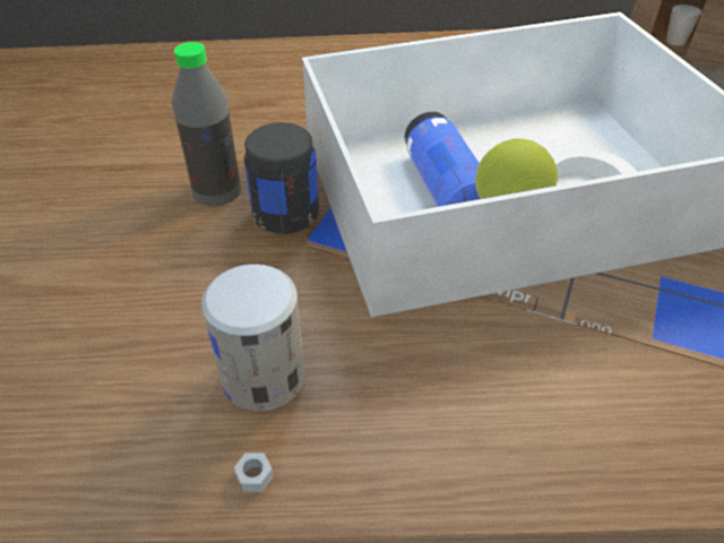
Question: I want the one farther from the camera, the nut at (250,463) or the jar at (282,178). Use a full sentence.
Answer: Ranking the nut at (250,463) and the jar at (282,178) by depth, the farther comes out as the jar.

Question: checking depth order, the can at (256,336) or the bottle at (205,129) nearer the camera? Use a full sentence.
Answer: From the camera's viewpoint, the closer of the can at (256,336) and the bottle at (205,129) is the can.

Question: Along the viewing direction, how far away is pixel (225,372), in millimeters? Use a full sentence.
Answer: From the lens, pixel (225,372) is about 519 mm away.

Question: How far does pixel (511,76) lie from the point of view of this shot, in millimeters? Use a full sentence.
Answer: Pixel (511,76) has a depth from the camera of 832 mm.

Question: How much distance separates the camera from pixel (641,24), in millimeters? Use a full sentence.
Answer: Pixel (641,24) appears at a camera distance of 2031 mm.

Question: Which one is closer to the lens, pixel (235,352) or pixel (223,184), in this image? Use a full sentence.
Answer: Between pixel (223,184) and pixel (235,352), the nearer to the camera turns out to be pixel (235,352).

